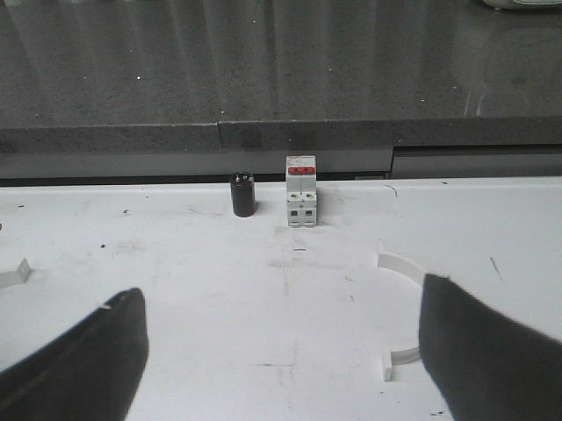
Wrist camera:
- What's the sideways correction so the jaws line up with the breaker? Reply in plain English.
- About 1.9 cm to the right, I think.
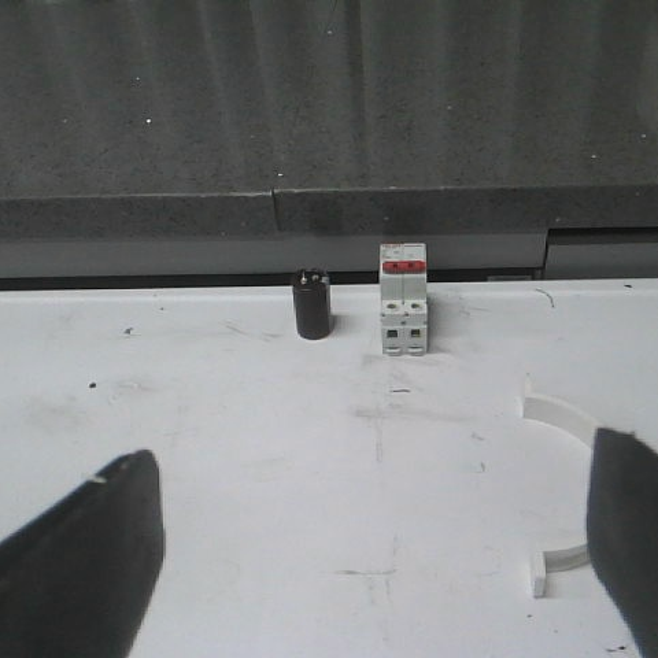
- What's the sideways correction so the jaws line up with the breaker? Reply in plain English.
- About 2.1 cm to the right, I think.
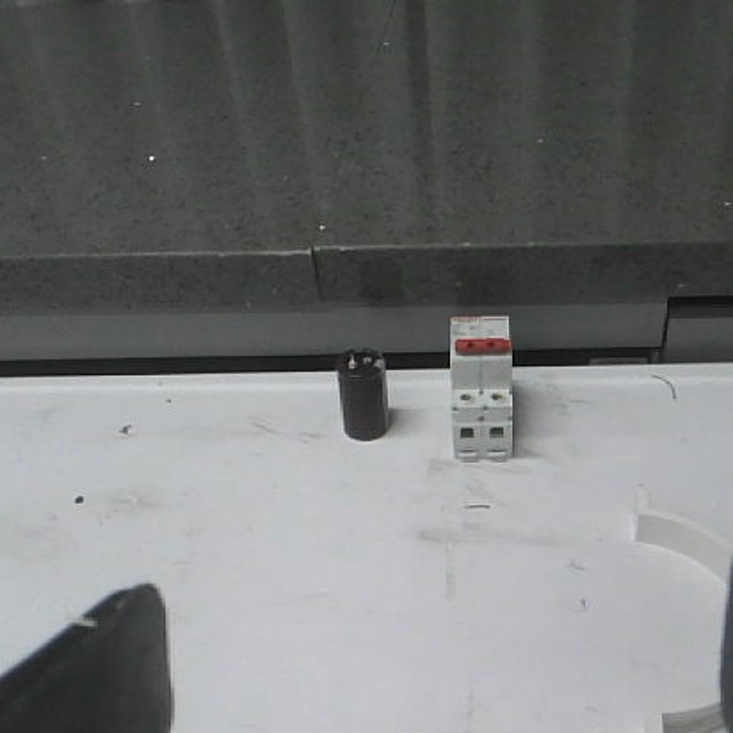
- What's the sideways correction so the jaws line up with the breaker? Reply in plain English.
- About 1.9 cm to the right, I think.
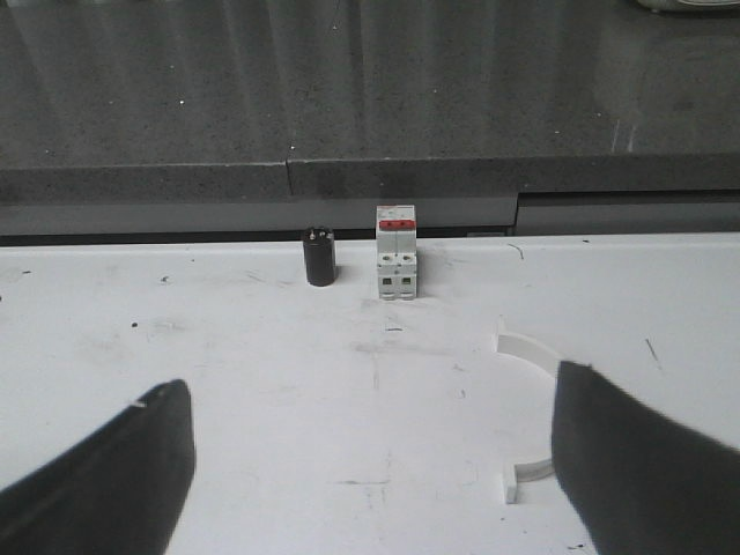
- What's the sideways correction so the jaws line up with the breaker? Reply in plain English.
- About 1.9 cm to the right, I think.
